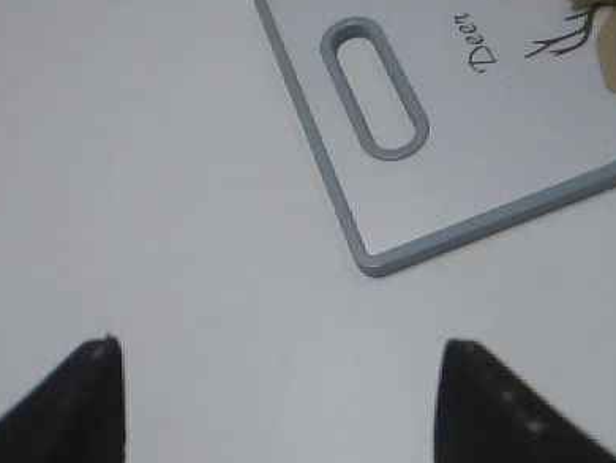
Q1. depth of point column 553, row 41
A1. Approximately 43.9 cm.

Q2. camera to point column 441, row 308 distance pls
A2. Approximately 39.4 cm.

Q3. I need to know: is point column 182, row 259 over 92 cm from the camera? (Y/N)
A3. N.

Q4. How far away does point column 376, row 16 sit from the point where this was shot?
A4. Approximately 47.9 cm.

